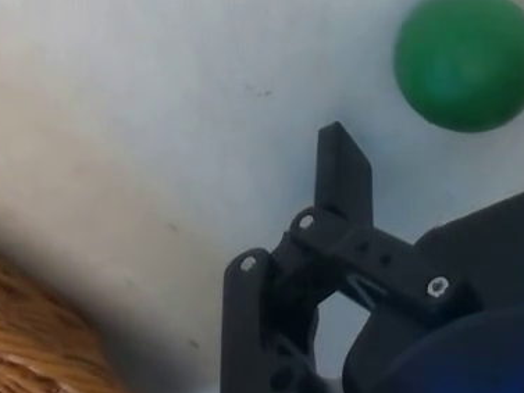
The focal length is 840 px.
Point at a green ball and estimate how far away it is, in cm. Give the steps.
Location: (467, 50)
Edges: (416, 7), (520, 111)
Size in pixels = sqrt((520 - 416)**2 + (111 - 7)**2) = 147 px
True size ~ 4.3 cm
Depth = focal length * true size / size in pixels = 840 * 4.3 / 147 = 24.6 cm
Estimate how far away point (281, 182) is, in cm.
31.0
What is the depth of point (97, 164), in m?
0.302
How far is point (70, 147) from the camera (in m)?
0.296
